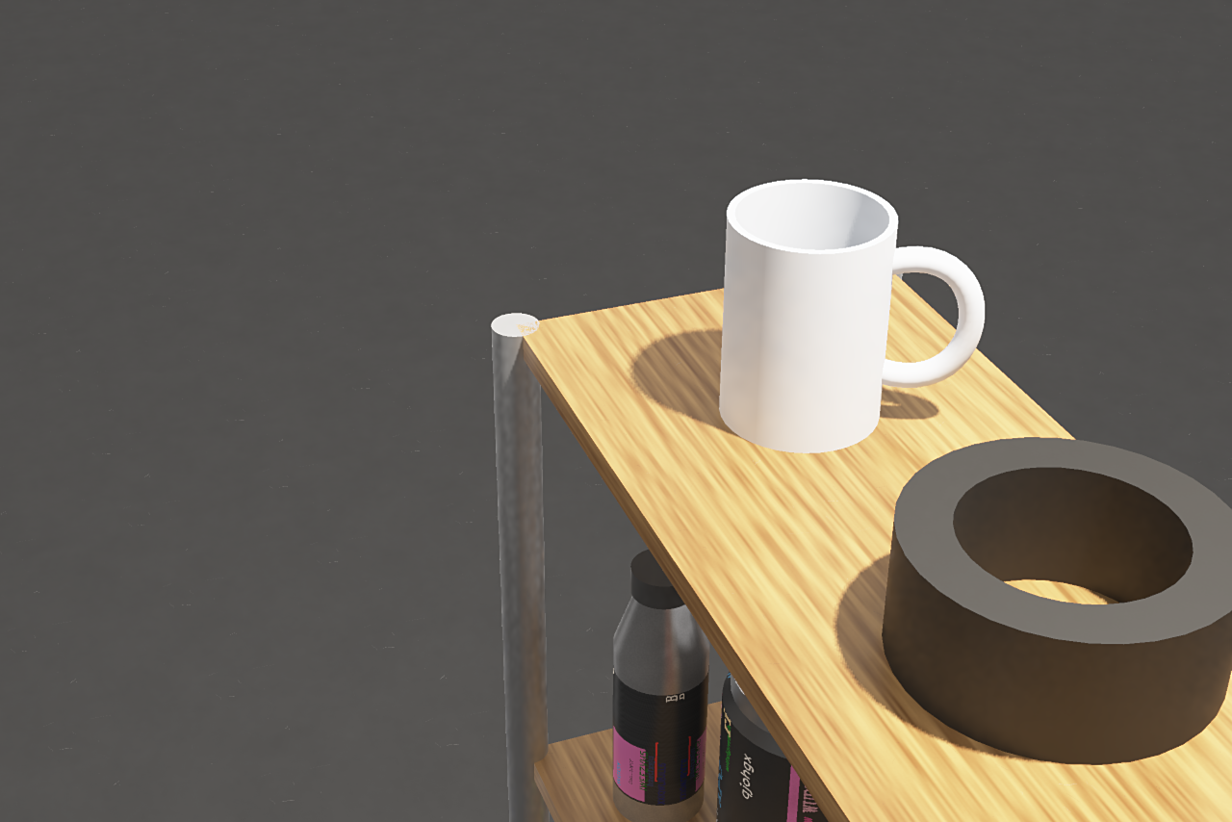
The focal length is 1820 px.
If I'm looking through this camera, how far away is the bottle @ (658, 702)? About 844 mm
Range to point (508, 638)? About 885 mm
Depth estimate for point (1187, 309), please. About 2404 mm
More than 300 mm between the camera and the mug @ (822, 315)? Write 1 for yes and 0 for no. 1
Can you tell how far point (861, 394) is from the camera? About 709 mm
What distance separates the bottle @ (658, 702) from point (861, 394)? About 209 mm
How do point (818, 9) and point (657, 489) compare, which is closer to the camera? Point (657, 489)
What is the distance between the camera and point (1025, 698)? About 556 mm
